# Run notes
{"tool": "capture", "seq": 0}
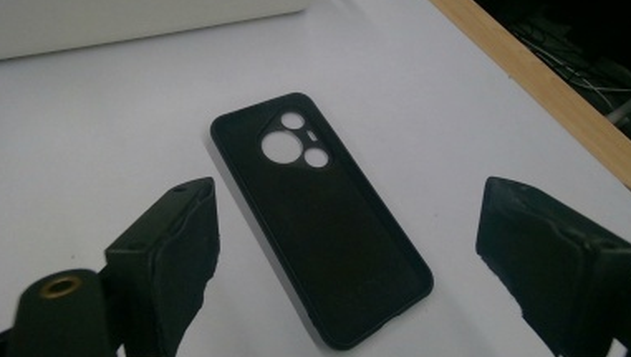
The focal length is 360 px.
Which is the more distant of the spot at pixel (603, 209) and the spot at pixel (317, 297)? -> spot at pixel (603, 209)
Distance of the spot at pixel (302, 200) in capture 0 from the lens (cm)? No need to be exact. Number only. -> 23
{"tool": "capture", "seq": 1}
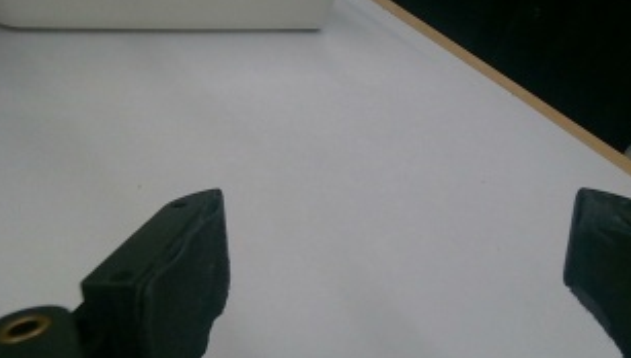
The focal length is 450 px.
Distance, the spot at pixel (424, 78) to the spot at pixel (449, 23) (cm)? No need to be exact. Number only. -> 126
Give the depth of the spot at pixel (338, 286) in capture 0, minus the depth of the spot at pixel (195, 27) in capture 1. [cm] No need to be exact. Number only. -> -15
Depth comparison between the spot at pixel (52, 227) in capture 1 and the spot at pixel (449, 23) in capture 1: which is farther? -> spot at pixel (449, 23) in capture 1
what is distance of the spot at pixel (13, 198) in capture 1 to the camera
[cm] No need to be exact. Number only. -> 20
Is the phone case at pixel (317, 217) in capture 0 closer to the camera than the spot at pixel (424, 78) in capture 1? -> yes
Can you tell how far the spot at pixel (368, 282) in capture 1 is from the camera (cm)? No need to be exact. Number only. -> 22
